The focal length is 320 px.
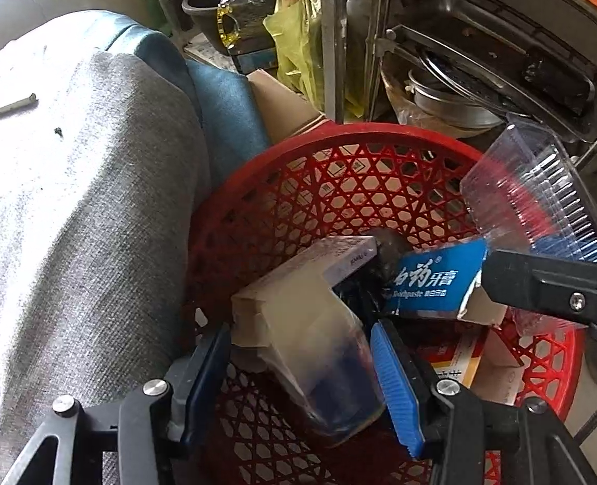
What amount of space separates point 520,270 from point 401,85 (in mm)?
492

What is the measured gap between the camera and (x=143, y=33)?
16.4cm

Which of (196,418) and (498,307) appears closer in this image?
(196,418)

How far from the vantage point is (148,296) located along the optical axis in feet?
0.337

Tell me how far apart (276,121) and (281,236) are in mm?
185

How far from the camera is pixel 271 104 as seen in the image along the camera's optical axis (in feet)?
1.186

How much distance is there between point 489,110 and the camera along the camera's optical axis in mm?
315

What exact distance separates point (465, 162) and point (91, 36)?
30.6cm

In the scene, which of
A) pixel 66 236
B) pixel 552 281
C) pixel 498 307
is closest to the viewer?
pixel 552 281

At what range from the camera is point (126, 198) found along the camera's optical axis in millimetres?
110

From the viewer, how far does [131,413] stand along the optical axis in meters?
0.064

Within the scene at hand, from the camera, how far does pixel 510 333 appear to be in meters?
0.179

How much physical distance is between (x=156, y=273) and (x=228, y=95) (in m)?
0.297

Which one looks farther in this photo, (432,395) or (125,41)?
(125,41)

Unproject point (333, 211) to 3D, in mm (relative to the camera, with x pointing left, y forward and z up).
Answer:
(-27, 240, 23)

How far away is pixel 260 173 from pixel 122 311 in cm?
11.1

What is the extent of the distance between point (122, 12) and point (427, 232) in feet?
4.938

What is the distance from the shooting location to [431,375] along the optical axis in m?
0.082

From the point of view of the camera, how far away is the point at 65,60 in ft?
0.491

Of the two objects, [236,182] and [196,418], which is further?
[236,182]

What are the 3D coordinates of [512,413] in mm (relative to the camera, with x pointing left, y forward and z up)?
(-59, 64, -47)

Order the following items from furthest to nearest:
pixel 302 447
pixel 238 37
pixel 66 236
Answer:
pixel 238 37 → pixel 302 447 → pixel 66 236

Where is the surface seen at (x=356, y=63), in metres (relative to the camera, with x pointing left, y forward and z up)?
(-0.096, 0.461, 0.294)
